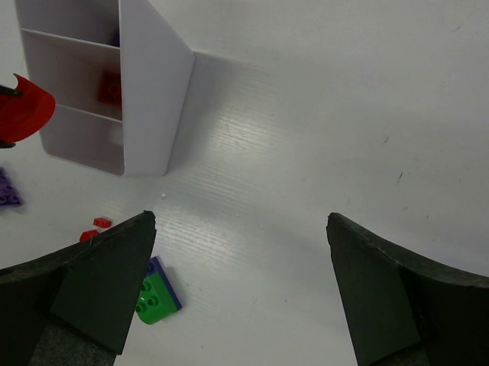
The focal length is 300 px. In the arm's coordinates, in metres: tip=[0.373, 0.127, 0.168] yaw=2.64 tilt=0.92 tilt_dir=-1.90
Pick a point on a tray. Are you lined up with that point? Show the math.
Tray: pixel (153, 91)
Where the gripper would land if it went straight down: (283, 203)
Offset right in the image ≈ -0.104 m
Offset up in the image ≈ 0.099 m
Image right, in the arm's axes = (cos(yaw), sin(yaw)) = (cos(2.64), sin(2.64)) = (-0.877, 0.481)
Image up, in the arm's axes = (-sin(yaw), cos(yaw)) = (-0.481, -0.877)
Move = offset right × image right + offset up × image up = -0.104 × (-0.877, 0.481) + 0.099 × (-0.481, -0.877) = (0.044, -0.137) m
Goal = tip + move = (0.373, 0.127) + (0.044, -0.137) = (0.417, -0.010) m
Length of the move = √(0.044² + (-0.137)²) = 0.144 m
Lined up (within 0.02 m)? 0.144 ≥ 0.02, so no
